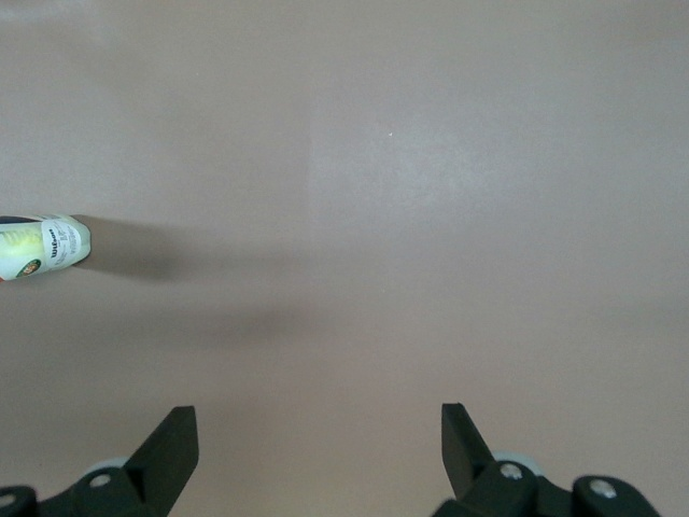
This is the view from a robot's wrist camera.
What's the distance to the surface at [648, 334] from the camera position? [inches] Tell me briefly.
The range from the camera to the surface at [648, 334] is 23.9 inches.
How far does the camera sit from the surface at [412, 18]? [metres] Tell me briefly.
The camera is separated from the surface at [412, 18] by 0.548 metres.
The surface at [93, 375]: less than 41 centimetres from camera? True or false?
false
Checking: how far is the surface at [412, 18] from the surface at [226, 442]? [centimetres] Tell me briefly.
The straight-line distance between the surface at [412, 18] and the surface at [226, 442] is 65.7 centimetres.
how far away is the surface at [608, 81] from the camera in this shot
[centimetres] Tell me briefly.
From the viewpoint of this photo, the surface at [608, 81] is 56.0 centimetres away.
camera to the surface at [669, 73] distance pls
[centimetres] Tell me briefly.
The range from the camera to the surface at [669, 73] is 55.9 centimetres.
